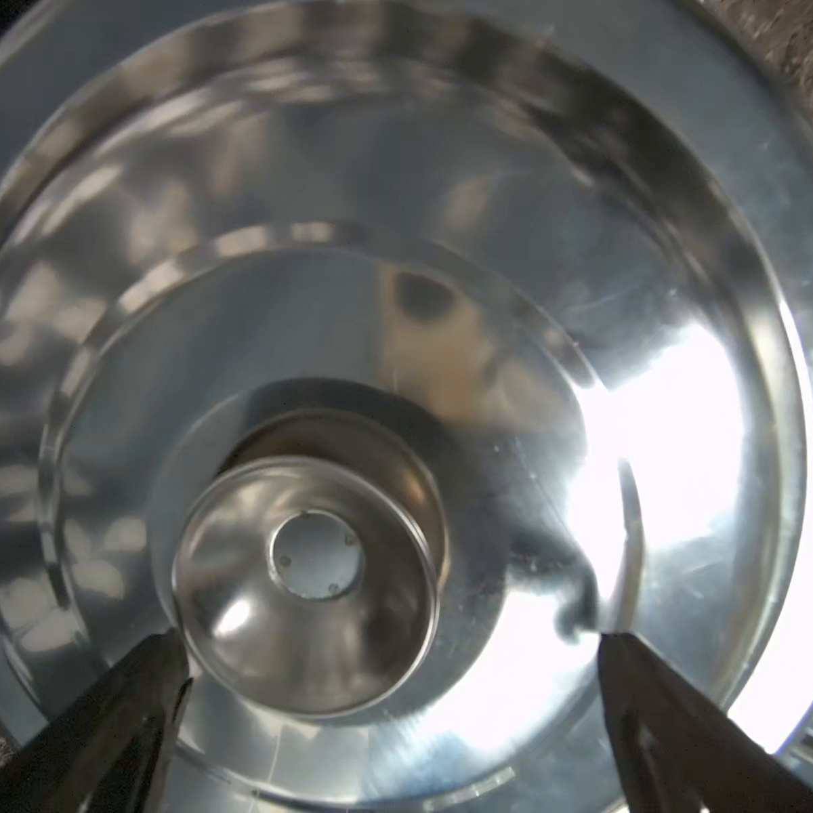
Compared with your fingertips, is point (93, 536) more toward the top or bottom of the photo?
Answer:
Top
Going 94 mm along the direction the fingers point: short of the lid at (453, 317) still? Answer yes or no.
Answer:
No
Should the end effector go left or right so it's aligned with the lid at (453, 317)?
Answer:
right
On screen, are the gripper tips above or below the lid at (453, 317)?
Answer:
Below
